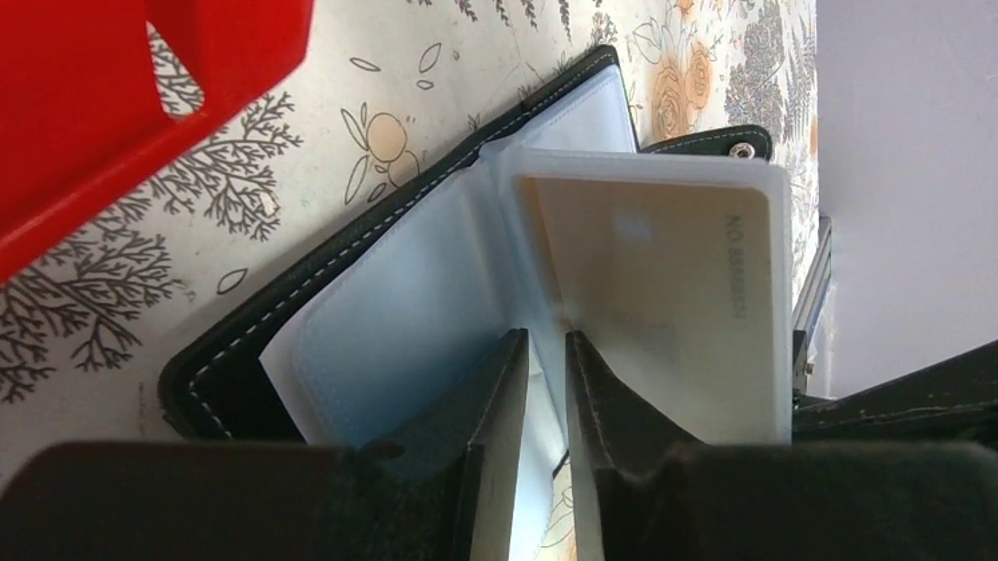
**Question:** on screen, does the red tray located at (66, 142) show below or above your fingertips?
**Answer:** above

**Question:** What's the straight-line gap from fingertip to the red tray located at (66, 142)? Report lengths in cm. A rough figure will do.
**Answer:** 11

